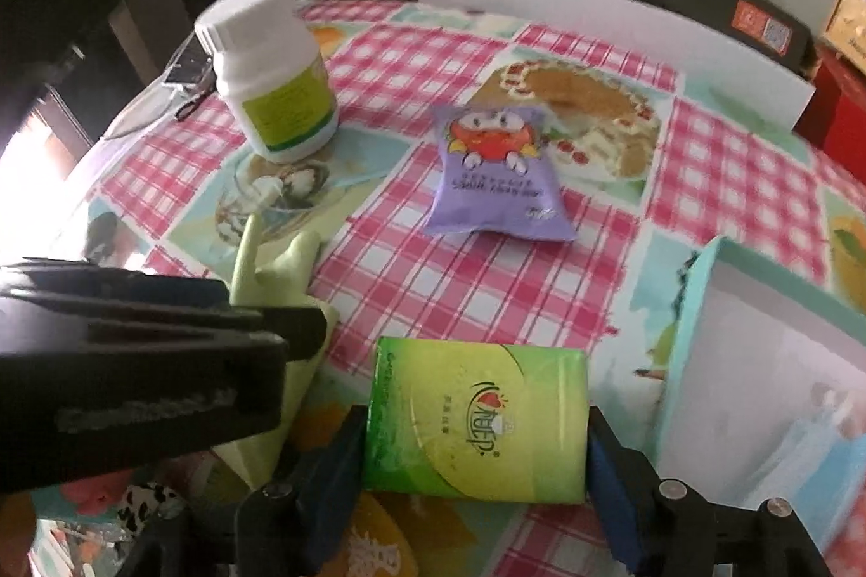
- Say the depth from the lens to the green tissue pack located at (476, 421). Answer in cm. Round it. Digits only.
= 10
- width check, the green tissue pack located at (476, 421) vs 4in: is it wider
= nope
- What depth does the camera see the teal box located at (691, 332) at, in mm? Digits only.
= 113
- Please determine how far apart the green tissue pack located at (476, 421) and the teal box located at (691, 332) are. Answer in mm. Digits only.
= 75
